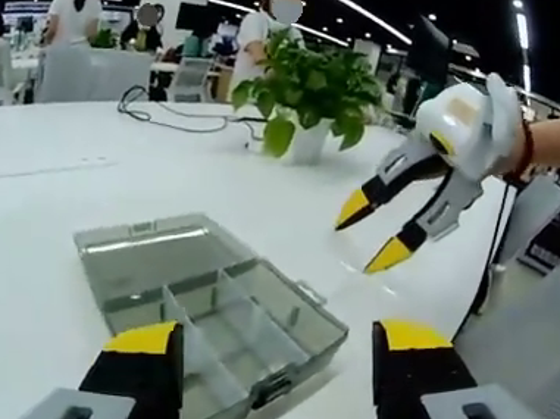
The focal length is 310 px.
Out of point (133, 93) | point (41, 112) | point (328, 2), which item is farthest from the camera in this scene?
point (328, 2)

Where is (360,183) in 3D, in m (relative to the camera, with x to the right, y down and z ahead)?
(0.197, -0.063, 0.735)

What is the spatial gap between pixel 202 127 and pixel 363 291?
2.303 ft

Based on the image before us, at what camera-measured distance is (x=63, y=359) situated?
0.586 feet

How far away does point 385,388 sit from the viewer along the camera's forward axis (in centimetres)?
7.4

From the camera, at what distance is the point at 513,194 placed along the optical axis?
119.3 centimetres

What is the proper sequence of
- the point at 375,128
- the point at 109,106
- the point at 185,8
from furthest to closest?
the point at 185,8 → the point at 375,128 → the point at 109,106

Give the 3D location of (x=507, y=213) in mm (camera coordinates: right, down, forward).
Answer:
(767, 29, 839)

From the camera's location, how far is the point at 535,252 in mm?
2265

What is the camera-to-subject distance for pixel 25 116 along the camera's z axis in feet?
2.086

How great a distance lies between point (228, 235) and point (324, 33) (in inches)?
233.11

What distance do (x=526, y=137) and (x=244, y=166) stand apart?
53.0 cm

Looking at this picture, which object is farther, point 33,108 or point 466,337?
point 33,108

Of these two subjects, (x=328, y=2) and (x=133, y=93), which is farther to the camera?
(x=328, y=2)

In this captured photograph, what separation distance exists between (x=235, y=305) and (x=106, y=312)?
107 millimetres

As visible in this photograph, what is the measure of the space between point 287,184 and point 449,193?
40.1cm

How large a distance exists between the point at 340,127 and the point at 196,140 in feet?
1.165

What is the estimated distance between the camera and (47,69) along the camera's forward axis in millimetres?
791

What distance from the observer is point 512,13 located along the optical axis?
9.952ft

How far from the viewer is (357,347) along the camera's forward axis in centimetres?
27.6

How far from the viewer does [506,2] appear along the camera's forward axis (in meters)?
2.842

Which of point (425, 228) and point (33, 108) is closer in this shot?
point (425, 228)

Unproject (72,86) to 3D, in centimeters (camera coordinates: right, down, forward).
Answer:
(-76.4, -44.1, 88.6)
